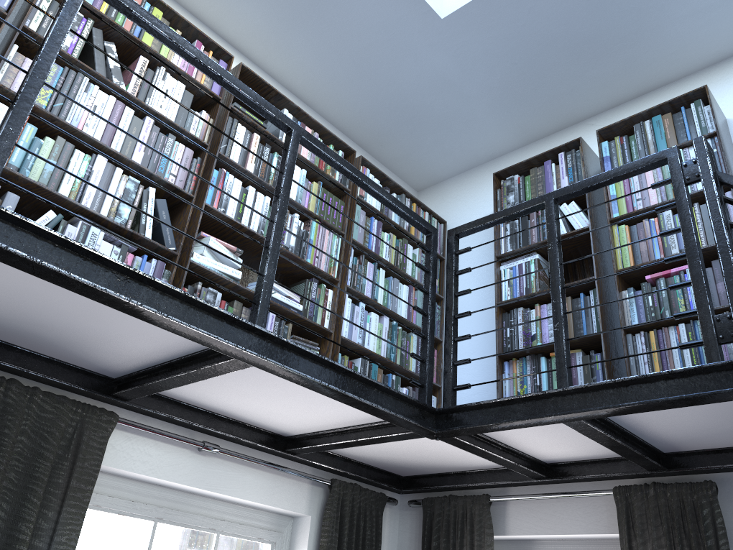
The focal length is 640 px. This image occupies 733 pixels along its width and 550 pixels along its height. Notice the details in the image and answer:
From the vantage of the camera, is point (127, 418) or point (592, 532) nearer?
point (127, 418)

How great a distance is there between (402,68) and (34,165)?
209 cm

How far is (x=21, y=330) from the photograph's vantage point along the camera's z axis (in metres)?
2.10

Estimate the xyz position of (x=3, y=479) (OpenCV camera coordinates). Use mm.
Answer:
(-1174, 662, 2089)

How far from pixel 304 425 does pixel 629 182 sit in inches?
76.8

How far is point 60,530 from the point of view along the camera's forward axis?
2.15 metres

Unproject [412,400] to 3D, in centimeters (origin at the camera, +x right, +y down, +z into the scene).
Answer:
(17, 47, 240)

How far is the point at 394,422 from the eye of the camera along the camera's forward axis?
2377 mm

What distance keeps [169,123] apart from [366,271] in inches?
52.1

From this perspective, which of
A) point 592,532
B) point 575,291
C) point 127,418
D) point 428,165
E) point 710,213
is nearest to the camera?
point 710,213

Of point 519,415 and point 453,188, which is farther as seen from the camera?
point 453,188

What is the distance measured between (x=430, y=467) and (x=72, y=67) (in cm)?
249

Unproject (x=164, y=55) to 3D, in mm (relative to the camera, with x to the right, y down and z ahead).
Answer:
(-908, -991, 2832)

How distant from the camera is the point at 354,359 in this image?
11.2ft

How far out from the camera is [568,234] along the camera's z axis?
3225 mm

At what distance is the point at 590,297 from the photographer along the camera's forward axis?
305cm

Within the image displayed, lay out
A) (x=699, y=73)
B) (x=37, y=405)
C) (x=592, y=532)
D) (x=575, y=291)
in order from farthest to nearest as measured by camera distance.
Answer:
(x=699, y=73)
(x=575, y=291)
(x=592, y=532)
(x=37, y=405)

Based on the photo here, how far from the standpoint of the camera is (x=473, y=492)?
3327 mm

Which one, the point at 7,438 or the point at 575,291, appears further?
the point at 575,291

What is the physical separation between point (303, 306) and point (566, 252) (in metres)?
1.42

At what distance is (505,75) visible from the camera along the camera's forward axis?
11.7 feet

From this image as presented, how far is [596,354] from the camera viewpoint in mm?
2909

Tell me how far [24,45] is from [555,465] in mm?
2893
